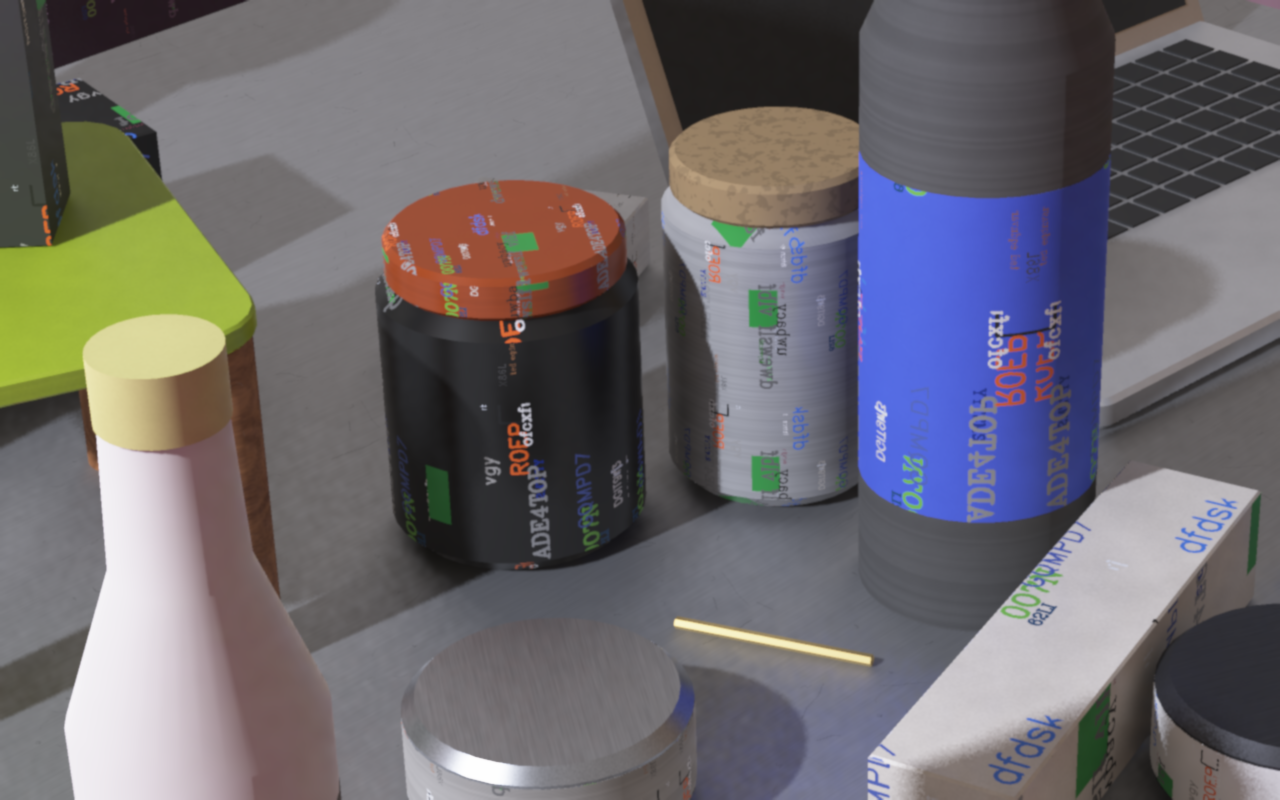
What's the depth of the driver bit near 774,641 in this frame?
95.5 cm
The length of the jar near 511,373 is what?
12.9 cm
Would the jar near 511,373 go between two walls 10 cm apart? Write 1 for yes and 0 for no.
1
